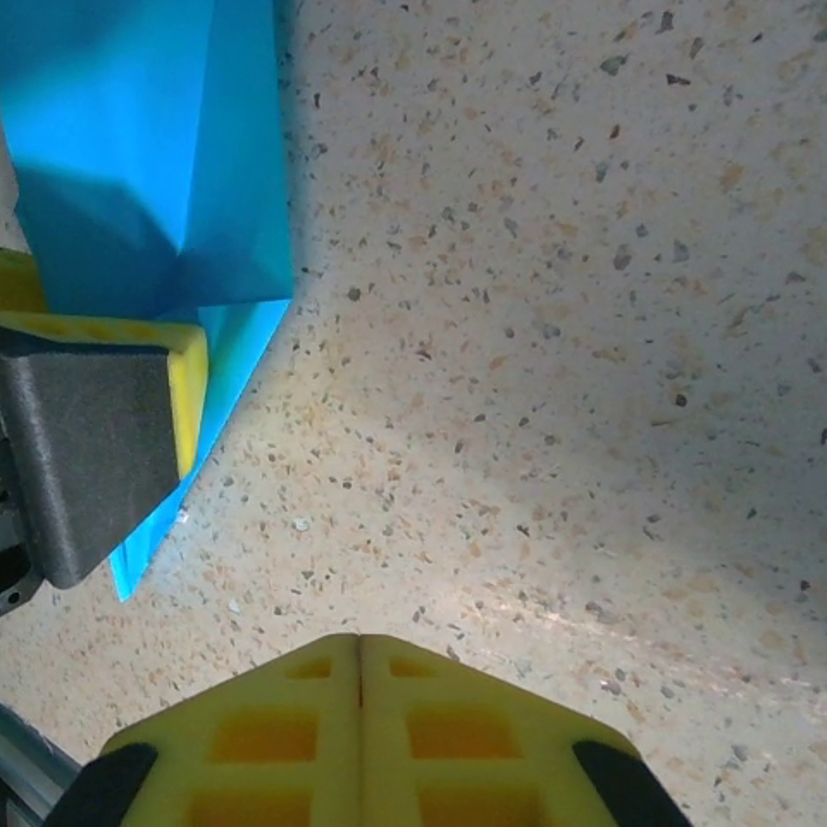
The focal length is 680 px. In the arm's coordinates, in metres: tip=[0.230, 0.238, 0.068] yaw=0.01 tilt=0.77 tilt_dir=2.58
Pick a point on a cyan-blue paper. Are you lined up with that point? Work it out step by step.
Cyan-blue paper: at (140, 111)
Where the gripper would land, going straight down: (542, 570)
Gap right in the picture ≈ -0.105 m
Gap up in the picture ≈ 0.111 m
Picture right, in the arm's axes = (cos(yaw), sin(yaw)) = (cos(0.01), sin(0.01)) = (1.000, 0.010)
Picture up, in the arm's axes = (-sin(yaw), cos(yaw)) = (-0.010, 1.000)
Move = gap right × picture right + gap up × picture up = -0.105 × (1.000, 0.010) + 0.111 × (-0.010, 1.000) = (-0.106, 0.110) m
Target = tip + move = (0.230, 0.238) + (-0.106, 0.110) = (0.124, 0.348) m
Distance to move = √((-0.106)² + 0.110²) = 0.153 m
Lined up (within 0.02 m)? 0.153 ≥ 0.02, so no
